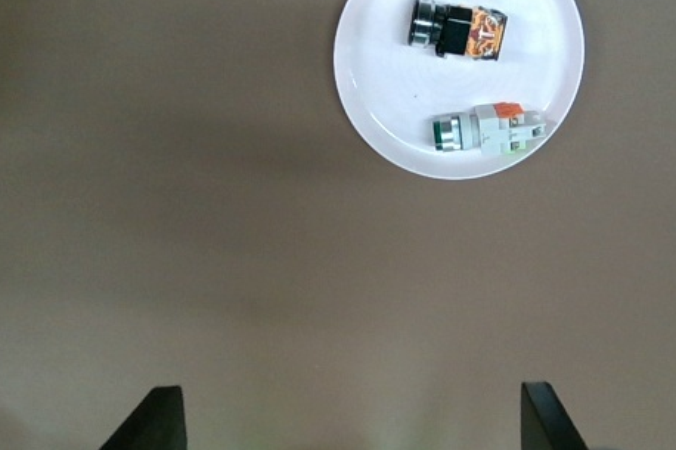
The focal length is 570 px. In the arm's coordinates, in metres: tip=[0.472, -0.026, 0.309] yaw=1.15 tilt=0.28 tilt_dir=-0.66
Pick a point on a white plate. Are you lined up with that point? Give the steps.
White plate: pixel (409, 104)
Spot straight below the gripper: (398, 114)
Offset right in the image ≈ 0.009 m
Offset up in the image ≈ 0.009 m
Image right, in the arm's axes = (cos(yaw), sin(yaw)) = (cos(1.15), sin(1.15)) = (0.408, 0.913)
Image up, in the arm's axes = (-sin(yaw), cos(yaw)) = (-0.913, 0.408)
Move = offset right × image right + offset up × image up = 0.009 × (0.408, 0.913) + 0.009 × (-0.913, 0.408) = (-0.005, 0.012) m
Goal = tip + move = (0.472, -0.026) + (-0.005, 0.012) = (0.467, -0.014) m
Length of the move = √((-0.005)² + 0.012²) = 0.013 m
Lined up (within 0.02 m)? 0.013 < 0.02, so yes
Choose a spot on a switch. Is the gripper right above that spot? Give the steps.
Switch: pixel (458, 27)
Spot straight below the gripper: (398, 114)
Offset right in the image ≈ 0.043 m
Offset up in the image ≈ 0.071 m
Image right, in the arm's axes = (cos(yaw), sin(yaw)) = (cos(1.15), sin(1.15)) = (0.408, 0.913)
Image up, in the arm's axes = (-sin(yaw), cos(yaw)) = (-0.913, 0.408)
Move = offset right × image right + offset up × image up = 0.043 × (0.408, 0.913) + 0.071 × (-0.913, 0.408) = (-0.047, 0.068) m
Goal = tip + move = (0.472, -0.026) + (-0.047, 0.068) = (0.425, 0.042) m
Length of the move = √((-0.047)² + 0.068²) = 0.083 m
Lined up (within 0.02 m)? 0.083 ≥ 0.02, so no
